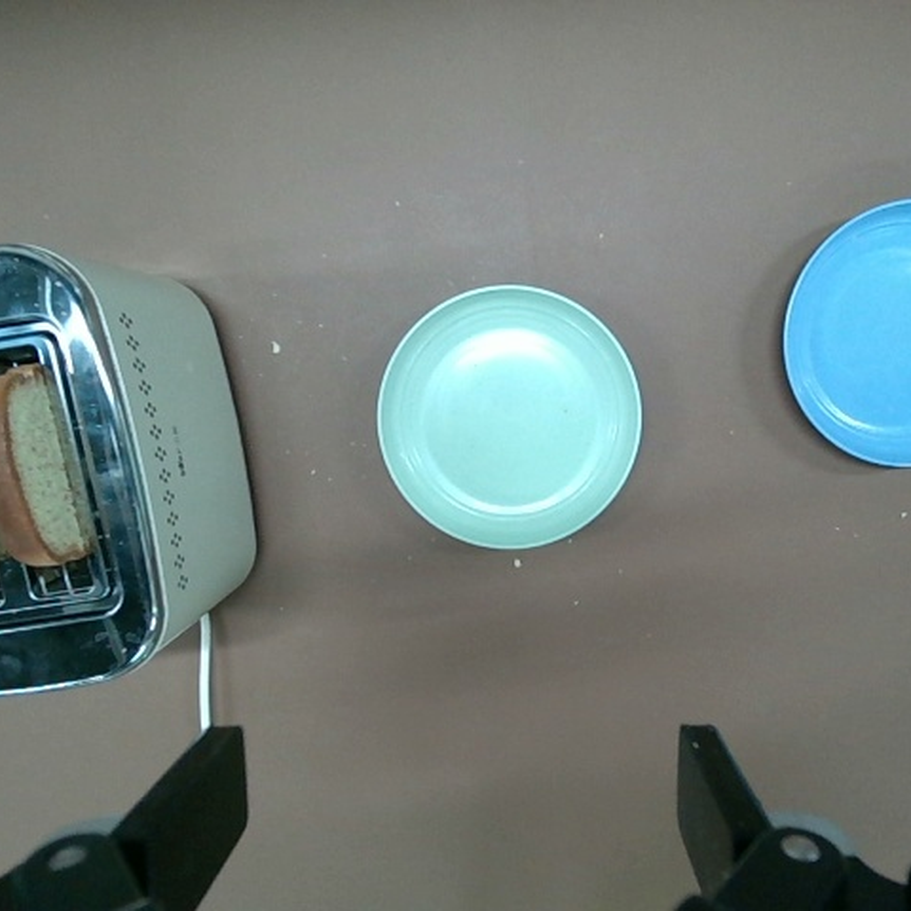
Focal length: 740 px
Suppose another picture is butted against this photo's left edge. Is the toaster nearer that shared border than the opposite edge? yes
If the camera turned away from the toaster by mistake, from which edge of the view would the toaster leave, right or left? left
